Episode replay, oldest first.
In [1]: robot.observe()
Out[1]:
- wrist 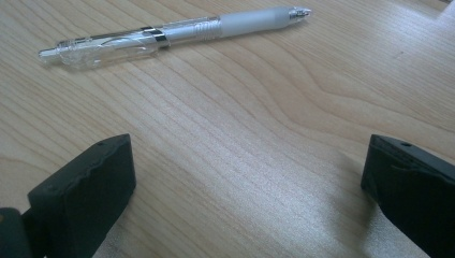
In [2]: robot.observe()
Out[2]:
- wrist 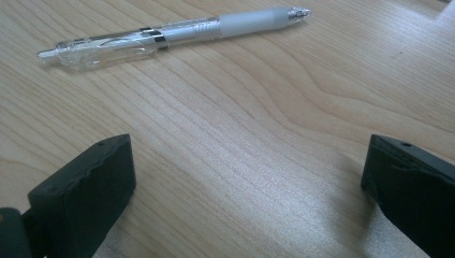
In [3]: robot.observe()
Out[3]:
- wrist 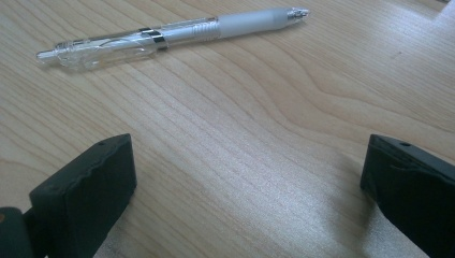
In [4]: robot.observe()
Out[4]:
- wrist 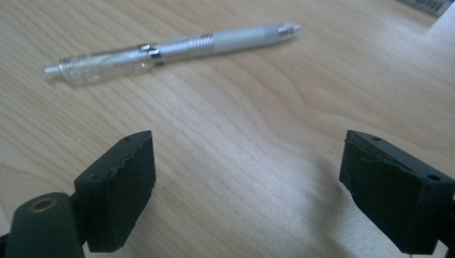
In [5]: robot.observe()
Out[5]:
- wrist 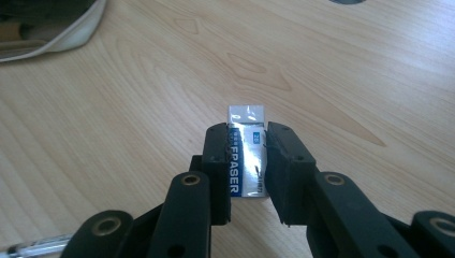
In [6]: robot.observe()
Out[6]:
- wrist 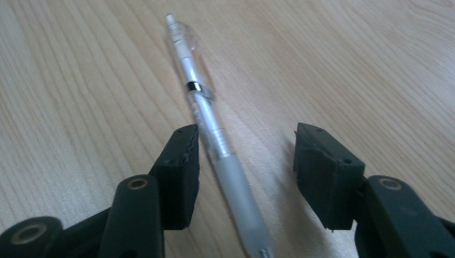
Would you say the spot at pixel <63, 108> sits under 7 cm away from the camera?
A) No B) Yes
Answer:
A
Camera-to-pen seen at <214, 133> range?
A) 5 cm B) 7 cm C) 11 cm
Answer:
C
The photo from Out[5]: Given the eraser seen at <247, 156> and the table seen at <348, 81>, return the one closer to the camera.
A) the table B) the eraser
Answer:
B
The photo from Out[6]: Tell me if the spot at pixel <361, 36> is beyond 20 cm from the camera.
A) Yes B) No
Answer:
B
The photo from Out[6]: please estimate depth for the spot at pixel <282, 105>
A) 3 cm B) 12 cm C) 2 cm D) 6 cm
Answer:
B
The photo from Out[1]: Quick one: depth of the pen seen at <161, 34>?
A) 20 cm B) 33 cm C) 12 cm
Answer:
C
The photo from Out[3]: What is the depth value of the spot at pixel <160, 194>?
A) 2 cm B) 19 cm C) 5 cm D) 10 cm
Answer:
D
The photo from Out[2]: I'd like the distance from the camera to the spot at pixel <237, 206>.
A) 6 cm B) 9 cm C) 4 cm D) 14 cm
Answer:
B
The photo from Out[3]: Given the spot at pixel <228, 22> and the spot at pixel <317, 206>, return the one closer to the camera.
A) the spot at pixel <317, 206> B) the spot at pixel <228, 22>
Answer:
A
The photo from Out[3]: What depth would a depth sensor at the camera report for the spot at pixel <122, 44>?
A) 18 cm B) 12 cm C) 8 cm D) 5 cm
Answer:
B
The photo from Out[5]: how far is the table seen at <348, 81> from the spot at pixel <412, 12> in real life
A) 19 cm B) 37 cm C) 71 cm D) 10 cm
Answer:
D
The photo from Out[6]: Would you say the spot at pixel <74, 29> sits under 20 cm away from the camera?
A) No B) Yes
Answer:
B
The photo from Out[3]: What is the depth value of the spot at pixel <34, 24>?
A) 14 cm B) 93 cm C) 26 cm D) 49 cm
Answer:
A
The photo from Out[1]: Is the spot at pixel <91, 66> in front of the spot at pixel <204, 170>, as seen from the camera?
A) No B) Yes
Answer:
A
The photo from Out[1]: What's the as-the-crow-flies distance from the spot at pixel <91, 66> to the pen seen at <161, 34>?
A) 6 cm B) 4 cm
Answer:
B
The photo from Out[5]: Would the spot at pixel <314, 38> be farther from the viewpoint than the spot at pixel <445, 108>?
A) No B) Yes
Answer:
B
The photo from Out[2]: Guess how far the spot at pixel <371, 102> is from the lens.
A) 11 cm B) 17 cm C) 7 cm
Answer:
A
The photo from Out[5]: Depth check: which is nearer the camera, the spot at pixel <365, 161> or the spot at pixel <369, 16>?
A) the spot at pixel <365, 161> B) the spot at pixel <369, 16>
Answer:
A
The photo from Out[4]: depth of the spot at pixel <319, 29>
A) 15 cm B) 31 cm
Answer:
A
